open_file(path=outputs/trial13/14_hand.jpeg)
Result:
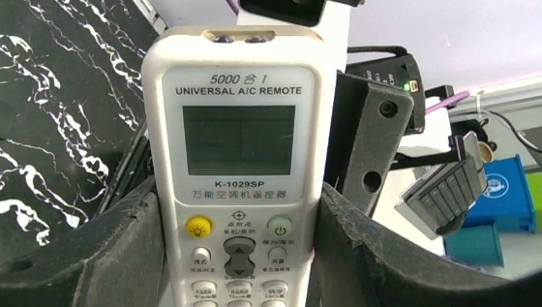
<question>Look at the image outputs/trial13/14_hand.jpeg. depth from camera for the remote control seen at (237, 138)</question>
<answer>4.5 inches or so.</answer>
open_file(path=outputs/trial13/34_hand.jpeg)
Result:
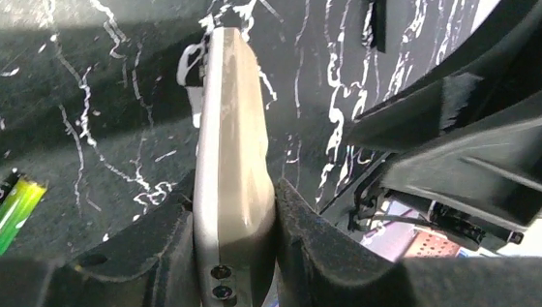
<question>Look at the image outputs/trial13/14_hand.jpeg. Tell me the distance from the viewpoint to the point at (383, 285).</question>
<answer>Its depth is about 2.9 inches.</answer>
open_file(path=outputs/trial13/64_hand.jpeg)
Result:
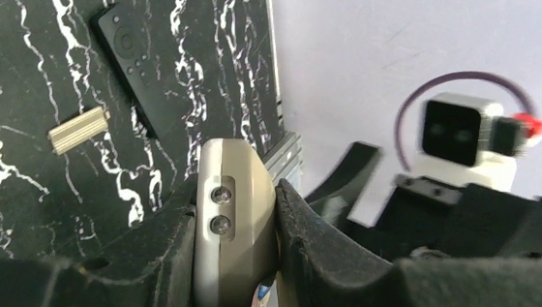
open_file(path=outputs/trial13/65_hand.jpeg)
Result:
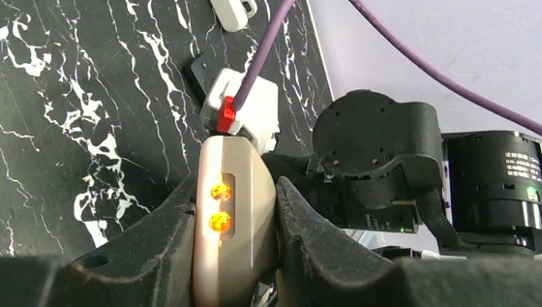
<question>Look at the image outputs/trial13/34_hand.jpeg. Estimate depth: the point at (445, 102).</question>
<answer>Roughly 8.6 inches.</answer>
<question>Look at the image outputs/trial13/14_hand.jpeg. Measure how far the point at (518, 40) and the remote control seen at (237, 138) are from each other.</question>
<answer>Straight line: 28.8 inches.</answer>
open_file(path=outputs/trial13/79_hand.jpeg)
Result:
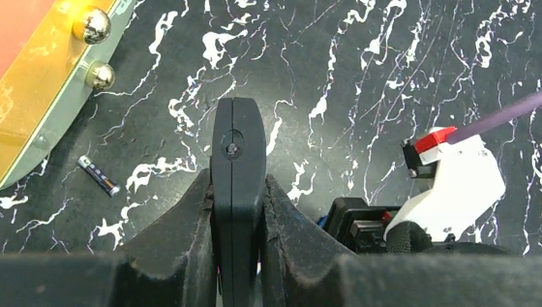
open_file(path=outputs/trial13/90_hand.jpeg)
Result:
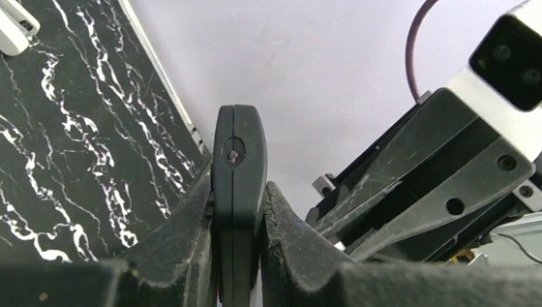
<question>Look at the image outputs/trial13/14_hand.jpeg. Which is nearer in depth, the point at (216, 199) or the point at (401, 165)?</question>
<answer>The point at (216, 199) is closest.</answer>
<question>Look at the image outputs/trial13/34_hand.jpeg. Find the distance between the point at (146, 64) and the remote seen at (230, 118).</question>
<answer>They're about 2.8 inches apart.</answer>
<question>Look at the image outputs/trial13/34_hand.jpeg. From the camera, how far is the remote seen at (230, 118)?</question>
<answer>5.0 inches or so.</answer>
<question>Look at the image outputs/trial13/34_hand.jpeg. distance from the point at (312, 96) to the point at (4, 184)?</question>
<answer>About 8.4 inches apart.</answer>
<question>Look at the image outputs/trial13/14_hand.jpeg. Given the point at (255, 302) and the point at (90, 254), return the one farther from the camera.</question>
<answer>The point at (255, 302) lies farther out.</answer>
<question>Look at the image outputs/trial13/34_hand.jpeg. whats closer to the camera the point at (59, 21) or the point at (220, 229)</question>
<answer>The point at (220, 229), it seems.</answer>
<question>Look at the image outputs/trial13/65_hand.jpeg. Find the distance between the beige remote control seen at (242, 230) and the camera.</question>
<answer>Estimated at 4.1 inches.</answer>
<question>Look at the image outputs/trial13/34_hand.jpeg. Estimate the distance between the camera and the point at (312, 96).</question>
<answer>I'd estimate 12.2 inches.</answer>
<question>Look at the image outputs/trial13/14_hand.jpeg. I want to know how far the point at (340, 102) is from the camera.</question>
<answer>7.7 inches or so.</answer>
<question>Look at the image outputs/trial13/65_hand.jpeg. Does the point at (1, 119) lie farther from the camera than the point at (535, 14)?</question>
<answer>no</answer>
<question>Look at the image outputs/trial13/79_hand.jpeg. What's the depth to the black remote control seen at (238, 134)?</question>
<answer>Roughly 4.3 inches from the viewpoint.</answer>
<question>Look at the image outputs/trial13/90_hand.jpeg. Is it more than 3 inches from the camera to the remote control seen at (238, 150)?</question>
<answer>yes</answer>
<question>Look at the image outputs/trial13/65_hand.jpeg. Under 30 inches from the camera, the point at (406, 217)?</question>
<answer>yes</answer>
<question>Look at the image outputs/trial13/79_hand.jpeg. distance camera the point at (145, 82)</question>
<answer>The depth is 15.1 inches.</answer>
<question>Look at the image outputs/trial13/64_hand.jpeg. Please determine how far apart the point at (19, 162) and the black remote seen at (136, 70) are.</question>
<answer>Best guess: 5.7 inches.</answer>
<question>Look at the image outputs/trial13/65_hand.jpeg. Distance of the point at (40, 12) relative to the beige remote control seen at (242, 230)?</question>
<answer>About 11.1 inches, straight-line.</answer>
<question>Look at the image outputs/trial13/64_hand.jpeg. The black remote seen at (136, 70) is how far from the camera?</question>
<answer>I'd say 16.3 inches.</answer>
